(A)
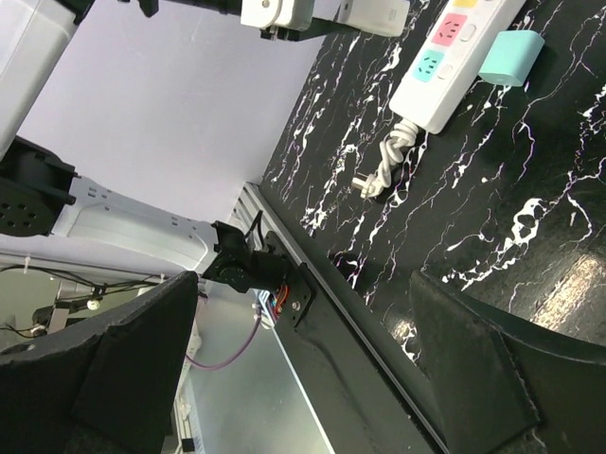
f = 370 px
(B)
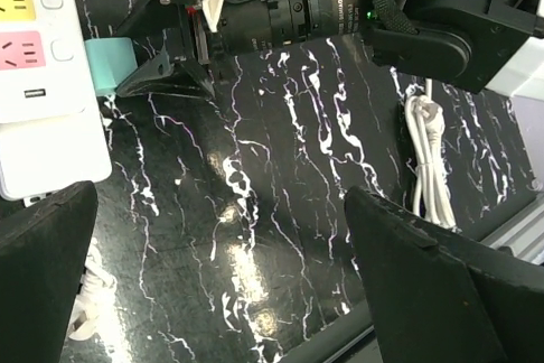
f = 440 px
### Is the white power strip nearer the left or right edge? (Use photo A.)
Right

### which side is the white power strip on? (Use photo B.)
Left

